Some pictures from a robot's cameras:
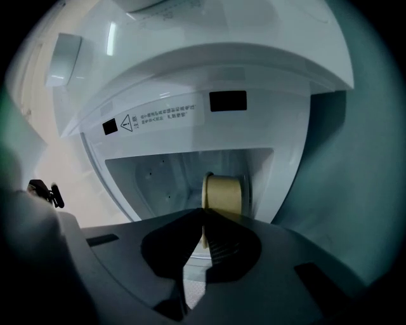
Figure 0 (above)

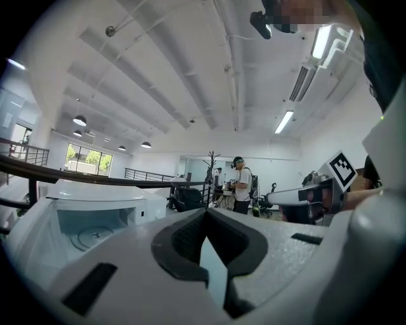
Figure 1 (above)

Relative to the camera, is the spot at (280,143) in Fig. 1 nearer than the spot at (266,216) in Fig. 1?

no

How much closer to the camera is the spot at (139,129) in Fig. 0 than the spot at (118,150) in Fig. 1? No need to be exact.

5.05 meters

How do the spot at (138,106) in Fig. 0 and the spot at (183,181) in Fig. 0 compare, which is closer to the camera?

the spot at (138,106) in Fig. 0

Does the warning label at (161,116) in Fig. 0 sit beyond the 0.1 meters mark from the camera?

no

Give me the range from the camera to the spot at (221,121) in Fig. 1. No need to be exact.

4.26 meters

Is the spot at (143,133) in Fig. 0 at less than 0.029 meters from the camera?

no

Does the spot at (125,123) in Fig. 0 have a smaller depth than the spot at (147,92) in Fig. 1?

yes

